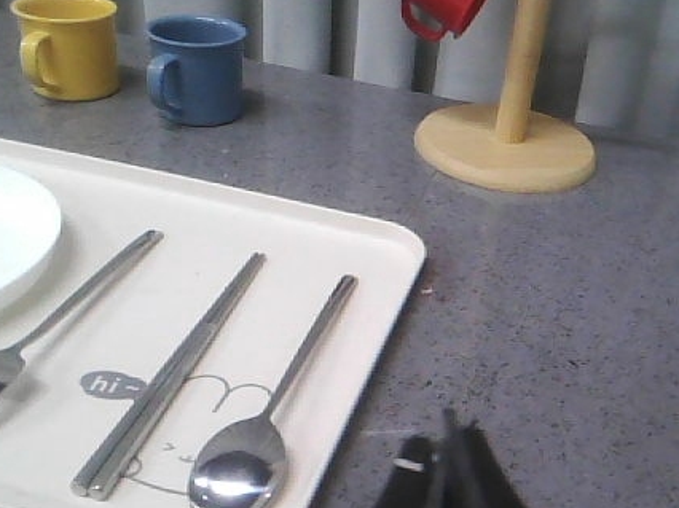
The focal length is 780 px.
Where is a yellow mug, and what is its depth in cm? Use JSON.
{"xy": [70, 46], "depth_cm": 61.4}
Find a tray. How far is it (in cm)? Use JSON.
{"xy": [80, 381], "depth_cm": 36.7}
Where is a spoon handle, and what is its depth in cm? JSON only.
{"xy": [346, 282], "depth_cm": 45.3}
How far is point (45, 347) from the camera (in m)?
0.383
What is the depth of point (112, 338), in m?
0.394
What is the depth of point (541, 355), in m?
0.423
